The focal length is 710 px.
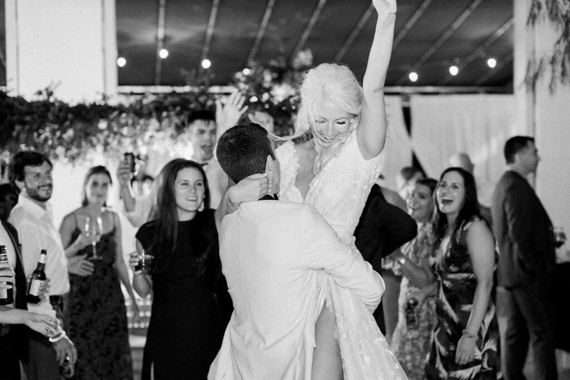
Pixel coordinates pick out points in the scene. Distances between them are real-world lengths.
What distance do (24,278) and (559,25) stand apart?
4.17 meters

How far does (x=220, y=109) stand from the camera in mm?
3635

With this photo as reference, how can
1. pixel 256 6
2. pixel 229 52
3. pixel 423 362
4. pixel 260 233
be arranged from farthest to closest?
pixel 229 52, pixel 256 6, pixel 423 362, pixel 260 233

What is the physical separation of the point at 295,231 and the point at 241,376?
0.53 meters

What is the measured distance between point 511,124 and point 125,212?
22.9 ft

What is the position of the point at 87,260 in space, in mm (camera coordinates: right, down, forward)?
(-1323, 474, 4754)

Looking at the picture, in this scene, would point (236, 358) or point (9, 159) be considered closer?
point (236, 358)

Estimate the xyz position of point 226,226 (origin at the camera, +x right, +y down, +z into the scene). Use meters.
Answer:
(-0.19, 0.12, 2.30)

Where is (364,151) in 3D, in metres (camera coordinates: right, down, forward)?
(0.27, -0.13, 2.35)

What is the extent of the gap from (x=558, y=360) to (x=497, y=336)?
2716 mm

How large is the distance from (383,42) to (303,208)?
569 mm

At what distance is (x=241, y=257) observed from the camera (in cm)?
222

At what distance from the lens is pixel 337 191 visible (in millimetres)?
2416

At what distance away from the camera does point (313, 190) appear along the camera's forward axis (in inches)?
97.5

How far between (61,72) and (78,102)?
1032mm

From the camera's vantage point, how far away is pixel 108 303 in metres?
4.79

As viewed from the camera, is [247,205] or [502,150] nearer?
[247,205]

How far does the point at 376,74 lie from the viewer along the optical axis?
2205 millimetres

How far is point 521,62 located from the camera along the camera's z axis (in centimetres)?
628

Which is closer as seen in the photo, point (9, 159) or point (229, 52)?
point (9, 159)

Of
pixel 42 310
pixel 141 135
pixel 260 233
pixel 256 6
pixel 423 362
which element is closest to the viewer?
pixel 260 233

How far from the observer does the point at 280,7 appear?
806cm

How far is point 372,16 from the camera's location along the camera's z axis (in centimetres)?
834
